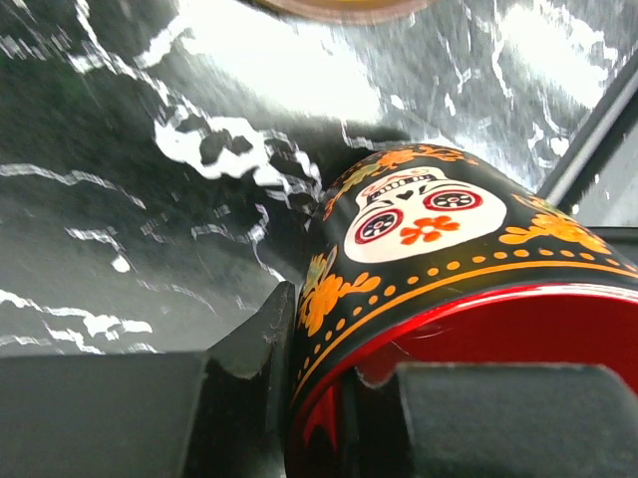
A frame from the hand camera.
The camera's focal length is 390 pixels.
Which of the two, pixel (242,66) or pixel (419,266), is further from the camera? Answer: pixel (242,66)
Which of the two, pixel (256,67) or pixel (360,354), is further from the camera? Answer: pixel (256,67)
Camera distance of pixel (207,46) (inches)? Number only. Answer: 5.4
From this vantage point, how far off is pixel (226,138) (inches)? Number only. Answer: 6.0
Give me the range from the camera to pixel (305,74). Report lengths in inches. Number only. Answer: 6.0
